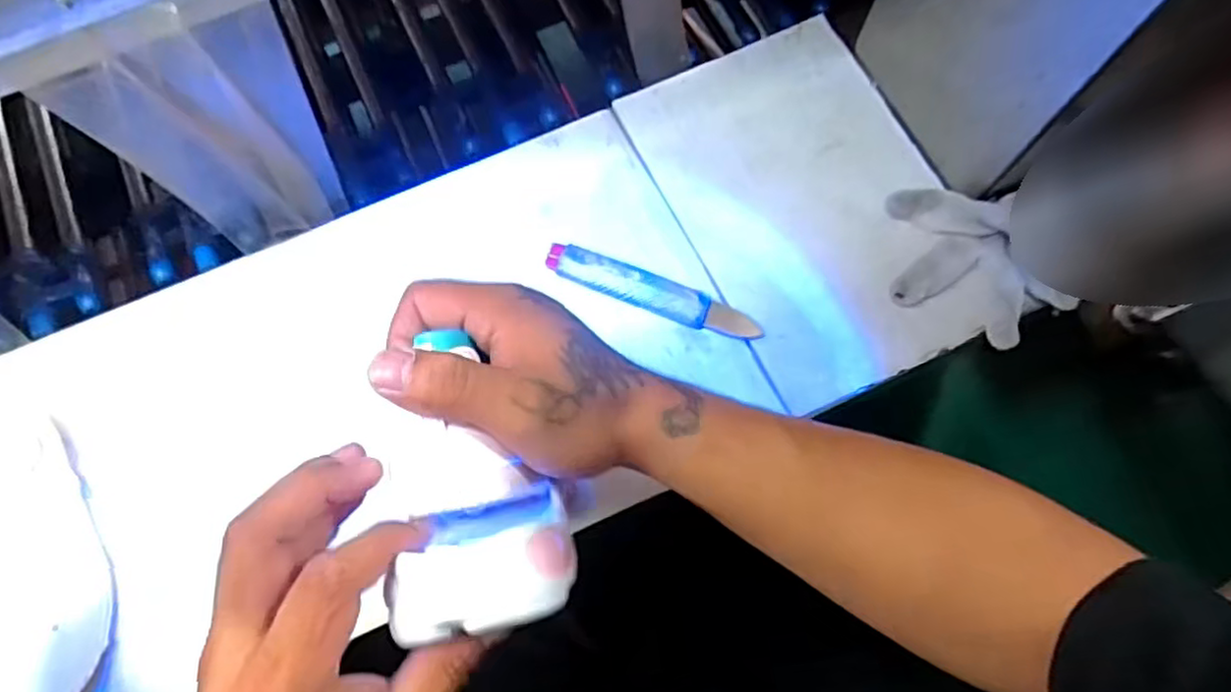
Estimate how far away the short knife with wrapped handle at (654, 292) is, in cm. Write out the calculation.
Endpoints: (548, 252), (763, 335)
Real span ~ 16.8 cm
Apparent span = sqrt((763 - 548)**2 + (335 - 252)**2) = 230 px
Focal length ~ 690 px
Distance from the camera = focal length * real span / apparent span = 690 * 16.8 / 230 = 50.4 cm
